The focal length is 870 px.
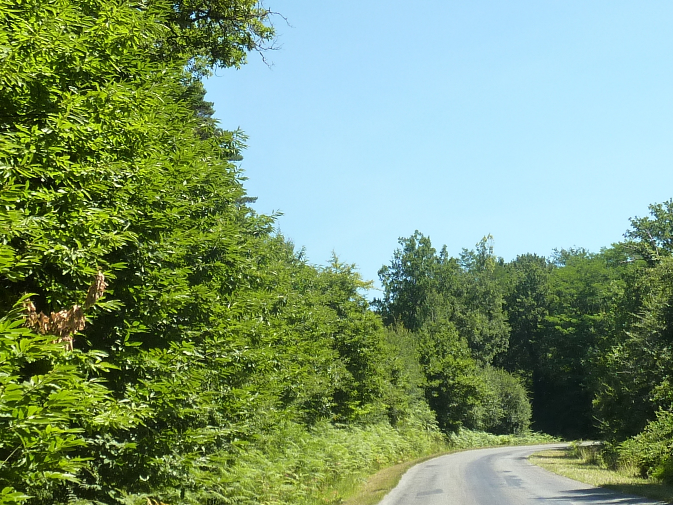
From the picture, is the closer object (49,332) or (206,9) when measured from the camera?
(49,332)

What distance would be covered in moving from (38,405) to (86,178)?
3526 millimetres

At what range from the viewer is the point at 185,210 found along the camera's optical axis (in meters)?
17.5

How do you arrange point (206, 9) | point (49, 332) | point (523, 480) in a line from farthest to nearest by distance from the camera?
point (523, 480) → point (206, 9) → point (49, 332)

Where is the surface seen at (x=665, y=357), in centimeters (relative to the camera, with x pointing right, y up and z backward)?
(1262, -398, -3286)

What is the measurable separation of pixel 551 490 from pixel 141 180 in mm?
17716

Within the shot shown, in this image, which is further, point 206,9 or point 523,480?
point 523,480

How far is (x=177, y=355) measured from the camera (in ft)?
49.2

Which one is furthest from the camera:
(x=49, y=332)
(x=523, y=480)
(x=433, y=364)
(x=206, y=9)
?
(x=433, y=364)

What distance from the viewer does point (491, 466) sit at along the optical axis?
41.6 m

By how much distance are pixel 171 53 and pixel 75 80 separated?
7.23 m

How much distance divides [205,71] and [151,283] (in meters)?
9.14

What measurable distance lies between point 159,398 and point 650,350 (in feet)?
83.4

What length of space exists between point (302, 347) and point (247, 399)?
44.5 ft

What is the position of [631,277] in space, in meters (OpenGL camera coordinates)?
(16.37, -1.33, -47.45)

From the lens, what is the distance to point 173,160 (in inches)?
659

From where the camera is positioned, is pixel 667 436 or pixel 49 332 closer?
pixel 49 332

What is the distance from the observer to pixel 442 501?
22.8m

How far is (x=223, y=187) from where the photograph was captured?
74.9 feet

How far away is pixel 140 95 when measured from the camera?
1369 centimetres

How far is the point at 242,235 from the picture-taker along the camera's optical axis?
81.8ft

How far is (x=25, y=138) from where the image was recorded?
9557 millimetres

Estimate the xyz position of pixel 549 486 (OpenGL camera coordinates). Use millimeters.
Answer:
(6734, -7302, -27418)
